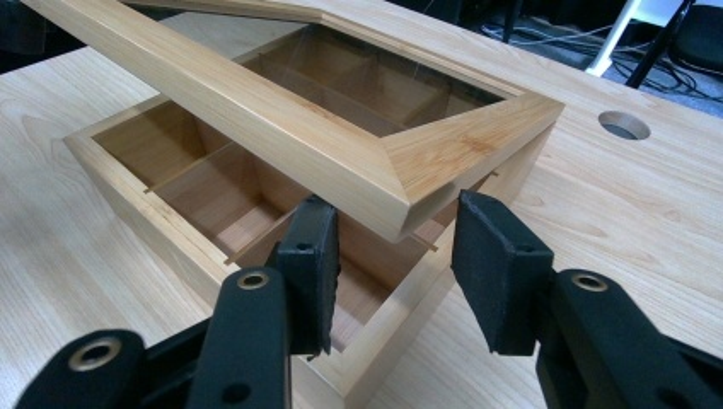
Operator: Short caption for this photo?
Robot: Gripper at a partly open wooden box
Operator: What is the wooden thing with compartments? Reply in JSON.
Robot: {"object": "box"}
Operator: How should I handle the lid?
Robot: Hold it by its wooden frame and move it gently, keeping pressure off the clear pane.
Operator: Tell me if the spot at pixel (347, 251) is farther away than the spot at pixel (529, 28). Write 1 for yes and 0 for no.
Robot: 0
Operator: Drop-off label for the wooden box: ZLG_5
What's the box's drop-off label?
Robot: The wooden box's drop-off label is ZLG_5.
